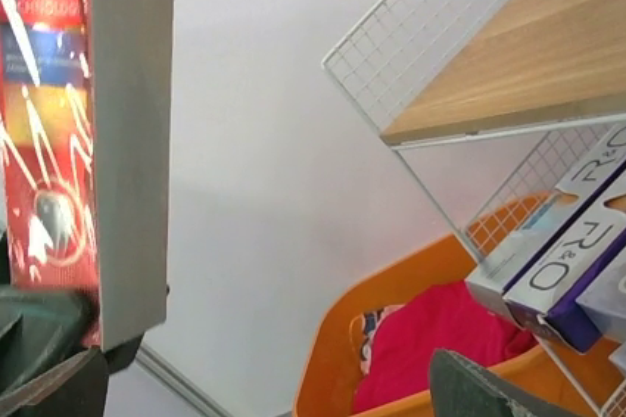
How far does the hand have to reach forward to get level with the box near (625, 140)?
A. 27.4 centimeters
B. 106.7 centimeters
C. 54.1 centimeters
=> A. 27.4 centimeters
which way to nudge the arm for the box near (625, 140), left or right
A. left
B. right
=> B. right
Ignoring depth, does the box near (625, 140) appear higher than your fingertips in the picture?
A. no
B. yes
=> B. yes
